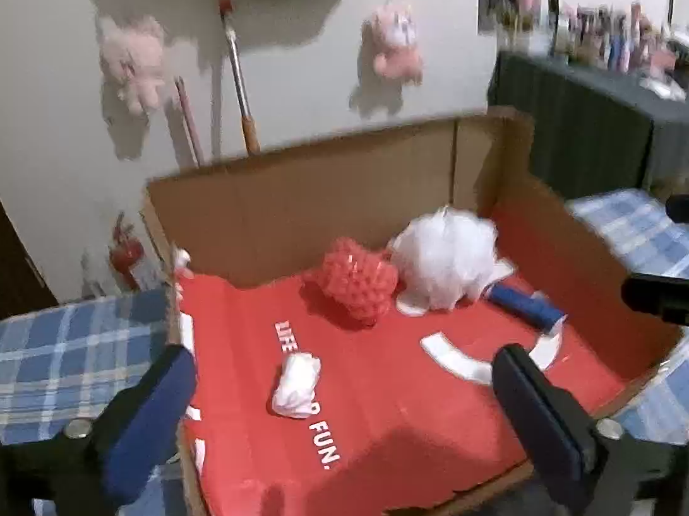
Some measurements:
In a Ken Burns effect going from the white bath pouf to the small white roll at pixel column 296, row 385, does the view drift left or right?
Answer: left
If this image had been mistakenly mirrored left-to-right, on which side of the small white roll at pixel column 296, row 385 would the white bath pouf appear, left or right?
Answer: left
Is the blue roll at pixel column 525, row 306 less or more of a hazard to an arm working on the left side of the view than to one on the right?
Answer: less
